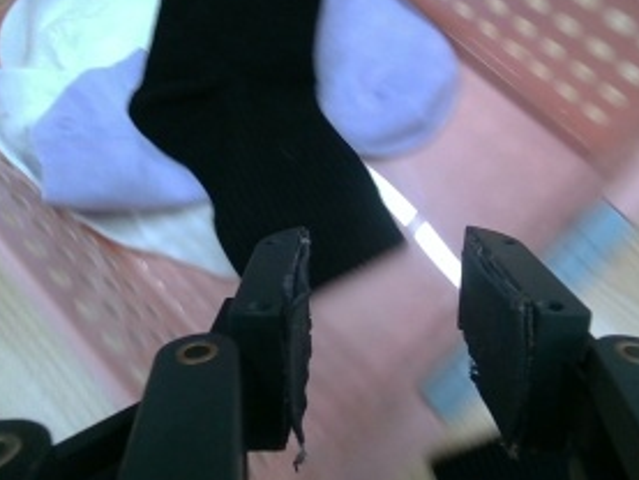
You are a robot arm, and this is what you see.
measured distance the white sock at (54, 33) to the spot at (522, 234) (millimeters)	259
farther object (the white sock at (54, 33) | the basket at (497, 135))	white sock
the lilac socks at (379, 49) z distance from camera (millimeters)	244
the spot at (28, 266) z-depth (millimeters)	166
the spot at (522, 234) depth estimate (millimeters)	222
distance from camera to the spot at (95, 264) (millimeters)	213
